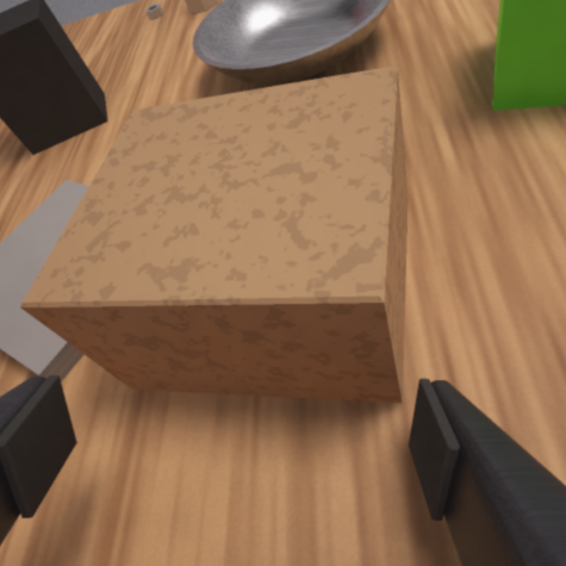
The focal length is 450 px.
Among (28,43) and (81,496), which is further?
(28,43)

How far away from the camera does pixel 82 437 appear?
0.421ft

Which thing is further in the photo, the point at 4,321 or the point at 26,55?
the point at 26,55

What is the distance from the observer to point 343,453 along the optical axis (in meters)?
0.10

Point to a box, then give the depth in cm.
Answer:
[244,246], 8.9 cm

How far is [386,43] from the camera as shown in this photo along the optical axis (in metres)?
0.21

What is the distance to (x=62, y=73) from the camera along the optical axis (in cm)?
21.8

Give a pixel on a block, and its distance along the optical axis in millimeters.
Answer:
(561, 37), 137 millimeters

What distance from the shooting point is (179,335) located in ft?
0.32

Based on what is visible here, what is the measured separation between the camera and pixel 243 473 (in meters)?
0.11

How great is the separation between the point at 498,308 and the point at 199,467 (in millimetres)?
88

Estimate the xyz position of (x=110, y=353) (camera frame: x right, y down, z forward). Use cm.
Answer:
(-4.3, 1.8, 11.2)

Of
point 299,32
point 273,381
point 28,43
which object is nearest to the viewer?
point 273,381

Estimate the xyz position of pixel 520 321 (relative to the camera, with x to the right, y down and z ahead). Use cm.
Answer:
(6.0, 1.0, 11.2)

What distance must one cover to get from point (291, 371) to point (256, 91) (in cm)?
7.6

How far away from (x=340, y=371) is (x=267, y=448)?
3.0cm

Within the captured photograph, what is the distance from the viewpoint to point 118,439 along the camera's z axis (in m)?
0.12

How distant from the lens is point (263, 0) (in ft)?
0.79

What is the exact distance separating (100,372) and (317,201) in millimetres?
93

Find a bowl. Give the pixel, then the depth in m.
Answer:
(293, 23), 0.238 m
